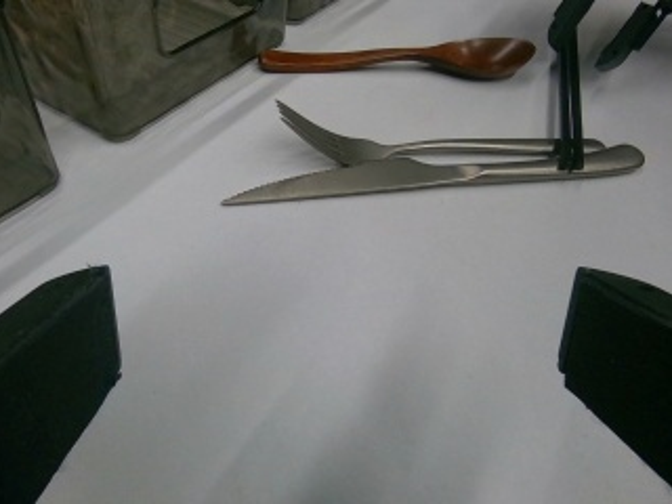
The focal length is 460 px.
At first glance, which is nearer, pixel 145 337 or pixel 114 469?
pixel 114 469

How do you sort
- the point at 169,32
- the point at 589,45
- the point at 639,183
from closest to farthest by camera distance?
the point at 169,32, the point at 639,183, the point at 589,45

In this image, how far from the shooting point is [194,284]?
17.4cm

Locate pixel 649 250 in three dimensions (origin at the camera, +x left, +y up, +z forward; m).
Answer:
(-0.146, 0.000, 0.225)

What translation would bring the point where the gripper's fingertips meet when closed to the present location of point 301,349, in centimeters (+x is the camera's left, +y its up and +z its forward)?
(1.3, -2.8, 5.1)

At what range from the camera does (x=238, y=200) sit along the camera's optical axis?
20.5cm

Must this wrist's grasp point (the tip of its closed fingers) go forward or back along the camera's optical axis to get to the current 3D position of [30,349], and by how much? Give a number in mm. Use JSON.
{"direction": "back", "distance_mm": 54}

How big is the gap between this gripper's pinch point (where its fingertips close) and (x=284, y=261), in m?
0.078

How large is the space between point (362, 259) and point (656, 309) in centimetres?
13.0

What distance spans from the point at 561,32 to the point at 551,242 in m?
0.180

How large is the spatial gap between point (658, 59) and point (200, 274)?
0.381 meters

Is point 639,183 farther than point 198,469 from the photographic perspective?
Yes

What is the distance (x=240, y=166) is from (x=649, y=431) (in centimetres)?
18.9

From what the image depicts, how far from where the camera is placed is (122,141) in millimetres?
220

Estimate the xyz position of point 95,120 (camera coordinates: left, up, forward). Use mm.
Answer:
(119, 65, 215)

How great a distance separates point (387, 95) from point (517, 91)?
0.296ft

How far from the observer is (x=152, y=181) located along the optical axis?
20.6 cm

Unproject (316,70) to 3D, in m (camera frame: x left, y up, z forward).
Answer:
(0.013, 0.114, 0.285)

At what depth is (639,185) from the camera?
10.12 inches

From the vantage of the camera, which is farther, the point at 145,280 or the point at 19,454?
the point at 145,280

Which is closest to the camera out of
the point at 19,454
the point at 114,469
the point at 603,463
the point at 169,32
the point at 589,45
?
the point at 19,454

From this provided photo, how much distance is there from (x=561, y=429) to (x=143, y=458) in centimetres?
13.8

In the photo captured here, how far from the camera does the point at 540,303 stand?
7.68 inches

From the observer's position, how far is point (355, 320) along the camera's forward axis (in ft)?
0.578

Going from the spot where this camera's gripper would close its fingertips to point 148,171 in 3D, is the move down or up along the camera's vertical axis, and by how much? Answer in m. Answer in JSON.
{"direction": "up", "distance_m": 0.046}

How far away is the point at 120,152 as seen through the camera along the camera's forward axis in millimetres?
215

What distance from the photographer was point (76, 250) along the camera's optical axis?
17.5 cm
